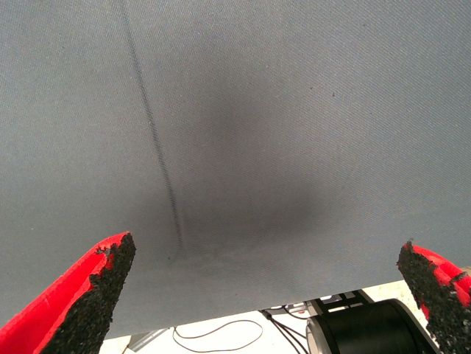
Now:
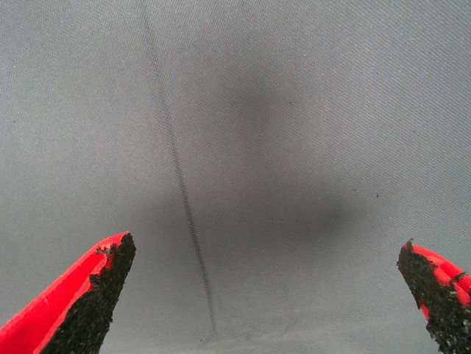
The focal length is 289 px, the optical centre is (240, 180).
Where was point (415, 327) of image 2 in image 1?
[378, 240]
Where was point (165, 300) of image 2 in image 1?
[130, 213]
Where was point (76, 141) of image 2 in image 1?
[26, 28]
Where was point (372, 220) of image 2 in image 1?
[331, 122]
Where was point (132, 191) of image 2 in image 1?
[90, 87]
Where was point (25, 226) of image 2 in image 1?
out of view
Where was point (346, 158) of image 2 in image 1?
[303, 52]
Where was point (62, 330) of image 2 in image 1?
on the gripper
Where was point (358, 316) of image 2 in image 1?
[324, 228]
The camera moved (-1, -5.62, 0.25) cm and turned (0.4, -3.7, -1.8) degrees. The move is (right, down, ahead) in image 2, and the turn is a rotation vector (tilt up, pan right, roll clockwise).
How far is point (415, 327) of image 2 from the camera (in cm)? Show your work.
Match in image 1: (378, 240)
Lens distortion: small
Corrected for the turn = (378, 240) rotated by (-0.4, 3.7, 1.8) degrees = (400, 249)
Shift in y = 249 - 327 = -78 px
Pixels from centre = 249 - 180 = 69 px
Depth = (focal length × move down - pixels from centre × move ahead) / shift = (289 × (-5.62) - 69 × 0.25) / (-78) = (-1624.18 - 17.25) / (-78) = -1641.43 / (-78) = 21.0 cm
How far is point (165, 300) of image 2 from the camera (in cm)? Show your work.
Match in image 1: (130, 213)
Lens distortion: small
Corrected for the turn = (130, 213) rotated by (-0.4, 3.7, 1.8) degrees = (150, 211)
Shift in y = 211 - 300 = -89 px
Pixels from centre = 211 - 180 = 31 px
Depth = (focal length × move down - pixels from centre × move ahead) / shift = (289 × (-5.62) - 31 × 0.25) / (-89) = (-1624.18 - 7.75) / (-89) = -1631.93 / (-89) = 18.3 cm
